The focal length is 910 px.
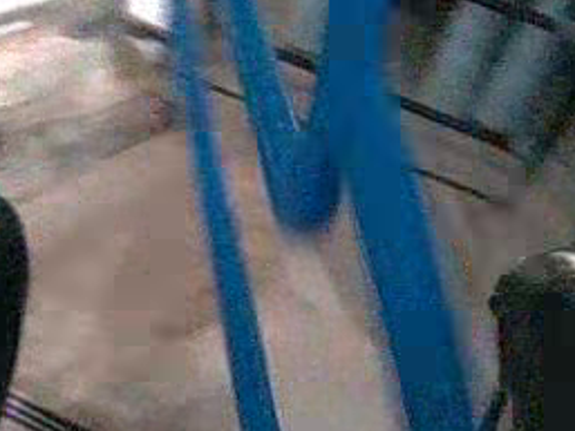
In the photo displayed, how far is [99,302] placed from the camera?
97.4 centimetres

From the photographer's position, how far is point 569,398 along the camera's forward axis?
0.295 feet

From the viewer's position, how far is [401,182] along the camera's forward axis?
0.095m

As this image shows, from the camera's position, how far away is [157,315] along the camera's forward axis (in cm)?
97.7
